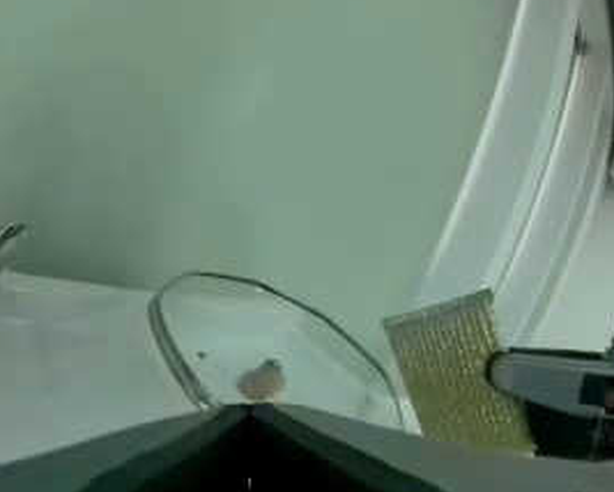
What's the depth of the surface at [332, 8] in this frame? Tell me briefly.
From where the picture was taken, the surface at [332, 8] is about 584 millimeters away.

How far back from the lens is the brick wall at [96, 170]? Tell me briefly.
I don't see any brick wall in this image.

